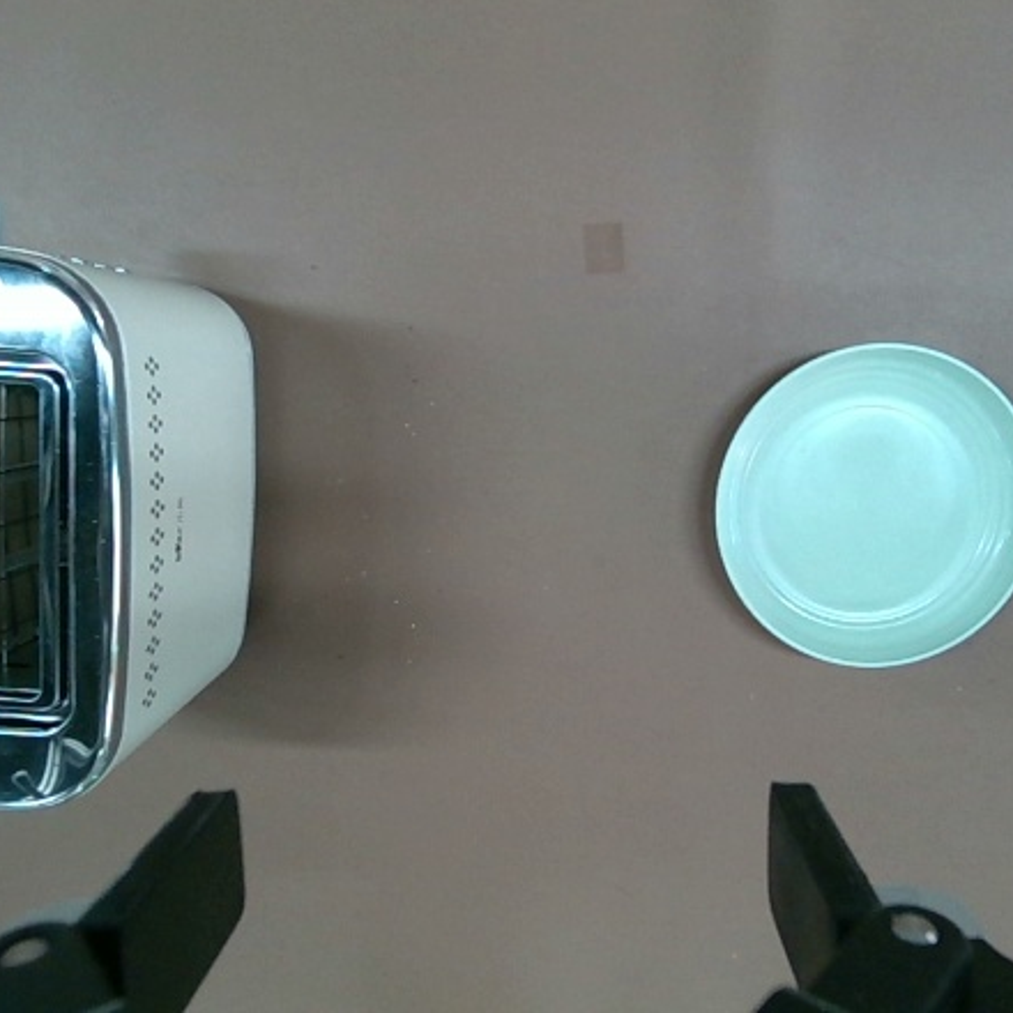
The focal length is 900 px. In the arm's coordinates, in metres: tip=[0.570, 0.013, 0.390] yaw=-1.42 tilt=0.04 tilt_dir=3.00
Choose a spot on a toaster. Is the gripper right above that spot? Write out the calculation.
Toaster: at (171, 505)
Spot straight below the gripper: (558, 488)
Error right in the image ≈ -0.181 m
Error up in the image ≈ 0.016 m
Image right, in the arm's axes = (cos(yaw), sin(yaw)) = (cos(-1.42), sin(-1.42)) = (0.150, -0.989)
Image up, in the arm's axes = (-sin(yaw), cos(yaw)) = (0.989, 0.150)
Move = error right · image right + error up · image up = -0.181 · (0.150, -0.989) + 0.016 · (0.989, 0.150) = (-0.011, 0.181) m
Target = tip + move = (0.570, 0.013) + (-0.011, 0.181) = (0.559, 0.194) m
Length of the move = √((-0.011)² + 0.181²) = 0.181 m
Lined up (within 0.02 m)? 0.181 ≥ 0.02, so no
